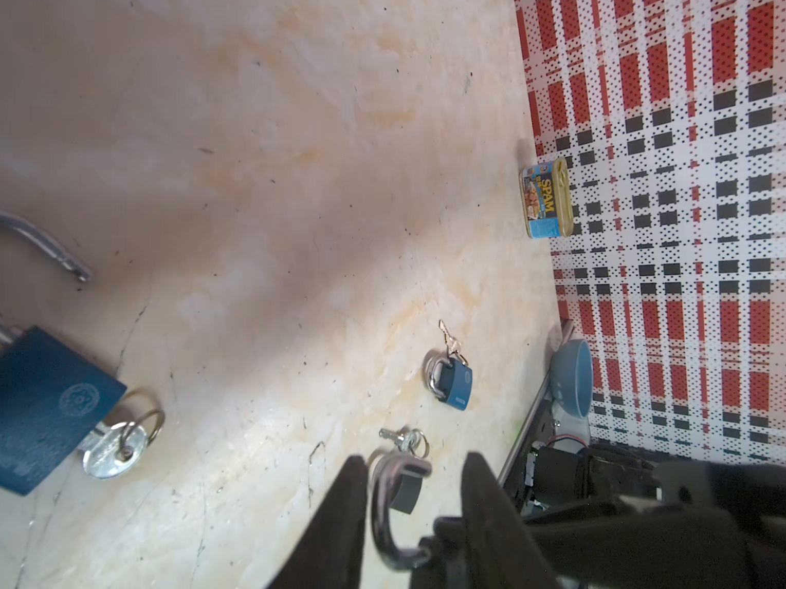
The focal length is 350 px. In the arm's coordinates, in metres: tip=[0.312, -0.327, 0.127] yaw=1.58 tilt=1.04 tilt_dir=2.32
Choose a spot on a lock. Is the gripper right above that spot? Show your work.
Lock: pixel (21, 412)
Going straight down, the gripper lands at: (219, 418)
Offset right in the picture ≈ -0.066 m
Offset up in the picture ≈ 0.016 m
Picture right, in the arm's axes = (cos(yaw), sin(yaw)) = (cos(1.58), sin(1.58)) = (-0.009, 1.000)
Picture up, in the arm's axes = (-sin(yaw), cos(yaw)) = (-1.000, -0.009)
Move = offset right · picture right + offset up · picture up = -0.066 · (-0.009, 1.000) + 0.016 · (-1.000, -0.009) = (-0.015, -0.066) m
Target = tip + move = (0.312, -0.327) + (-0.015, -0.066) = (0.297, -0.393) m
Length of the move = √((-0.015)² + (-0.066)²) = 0.068 m
Lined up (within 0.02 m)? 0.068 ≥ 0.02, so no
